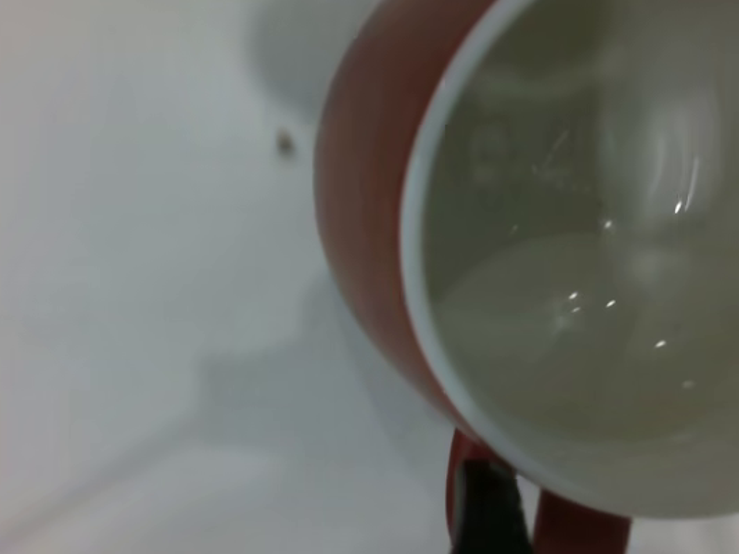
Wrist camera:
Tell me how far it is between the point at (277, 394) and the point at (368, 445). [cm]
2.3 cm.
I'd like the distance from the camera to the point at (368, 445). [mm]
183 mm.
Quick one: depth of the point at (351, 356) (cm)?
17.7 cm.
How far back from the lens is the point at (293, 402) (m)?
0.179 m.
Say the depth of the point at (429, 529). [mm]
190 mm.
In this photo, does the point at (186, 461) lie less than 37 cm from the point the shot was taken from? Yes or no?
Yes.
